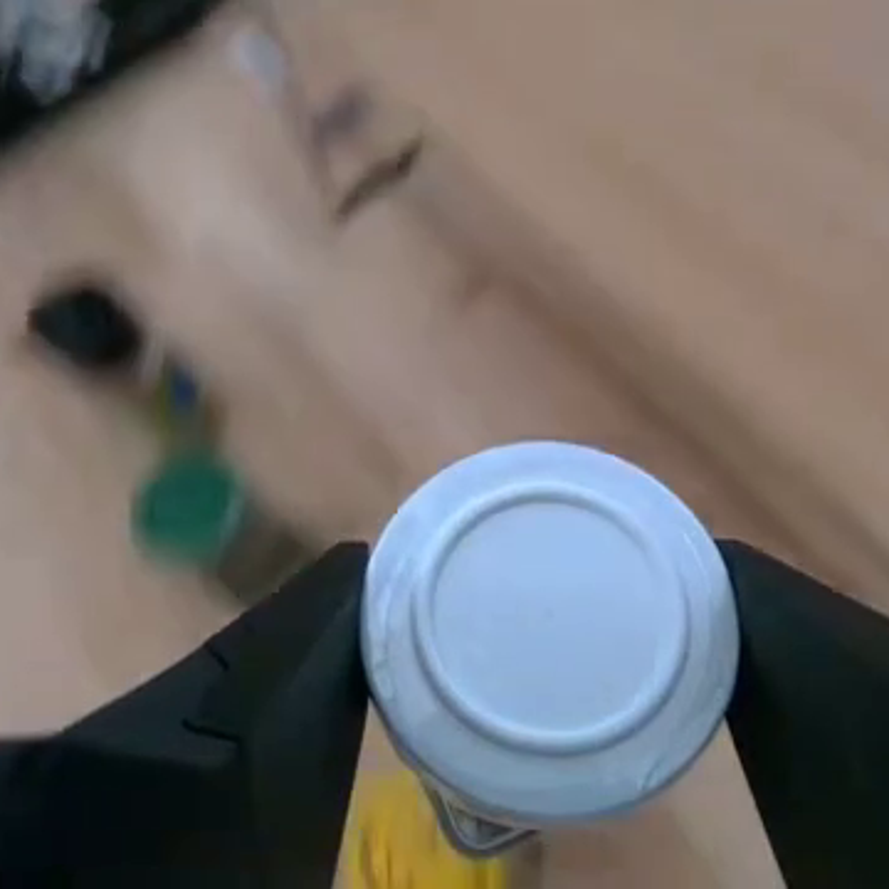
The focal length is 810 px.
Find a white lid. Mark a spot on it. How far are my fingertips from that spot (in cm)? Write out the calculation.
Where the fingertips would meet: at (551, 575), depth ≈ 10.9 cm
White lid: at (546, 606), depth ≈ 9.2 cm
Ahead = object depth - fingertip depth = 9.2 - 10.9 = -1.7 cm
Right of the fingertips ≈ -0.2 cm
Down from the fingertips ≈ 0.1 cm
Total distance = √(ahead² + right² + down²) = √((-1.7)² + (-0.2)² + 0.1²) = 1.7 cm
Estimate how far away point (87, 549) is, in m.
0.41
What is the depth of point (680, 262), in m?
0.25
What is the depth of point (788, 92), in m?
0.27
